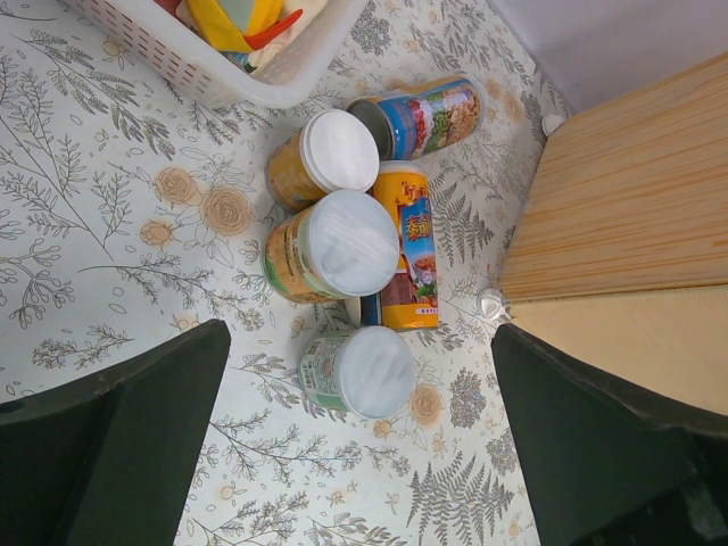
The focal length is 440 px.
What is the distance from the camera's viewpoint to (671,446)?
62mm

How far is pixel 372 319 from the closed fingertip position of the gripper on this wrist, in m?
0.220

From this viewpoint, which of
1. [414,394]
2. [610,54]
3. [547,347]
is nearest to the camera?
[547,347]

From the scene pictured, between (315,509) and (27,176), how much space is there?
0.312m

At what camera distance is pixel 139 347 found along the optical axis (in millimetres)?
296

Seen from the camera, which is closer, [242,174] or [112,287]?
[112,287]

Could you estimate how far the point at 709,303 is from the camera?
343 millimetres

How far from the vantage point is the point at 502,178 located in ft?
1.827

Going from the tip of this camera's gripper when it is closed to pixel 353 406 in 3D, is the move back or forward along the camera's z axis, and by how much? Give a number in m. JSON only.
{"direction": "forward", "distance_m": 0.159}

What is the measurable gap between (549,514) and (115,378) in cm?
10.4

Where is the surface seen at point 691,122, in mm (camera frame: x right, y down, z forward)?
(326, -157, 439)

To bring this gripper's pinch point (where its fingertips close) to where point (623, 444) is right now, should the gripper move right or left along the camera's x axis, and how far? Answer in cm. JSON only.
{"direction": "right", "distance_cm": 4.7}

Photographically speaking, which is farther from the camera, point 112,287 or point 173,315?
point 173,315

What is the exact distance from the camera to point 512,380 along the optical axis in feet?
0.434

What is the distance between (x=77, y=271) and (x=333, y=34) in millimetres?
228

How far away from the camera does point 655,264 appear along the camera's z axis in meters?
0.375

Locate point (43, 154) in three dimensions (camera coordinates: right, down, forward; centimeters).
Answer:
(-20.5, -7.9, 27.7)

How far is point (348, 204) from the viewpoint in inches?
12.01

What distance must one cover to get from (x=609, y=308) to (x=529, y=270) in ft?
0.325

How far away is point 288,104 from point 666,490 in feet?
0.856

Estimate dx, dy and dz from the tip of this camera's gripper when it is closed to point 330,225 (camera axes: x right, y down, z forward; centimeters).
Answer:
(-2.0, -5.4, 14.6)

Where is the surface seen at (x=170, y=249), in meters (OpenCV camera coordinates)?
(-0.140, -0.021, 0.315)

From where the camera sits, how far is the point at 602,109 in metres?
0.560

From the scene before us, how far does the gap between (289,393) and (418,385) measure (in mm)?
138

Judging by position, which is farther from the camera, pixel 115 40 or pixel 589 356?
pixel 589 356

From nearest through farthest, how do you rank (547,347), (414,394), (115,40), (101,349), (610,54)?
1. (547,347)
2. (101,349)
3. (115,40)
4. (414,394)
5. (610,54)

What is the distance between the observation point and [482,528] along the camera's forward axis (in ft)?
1.509
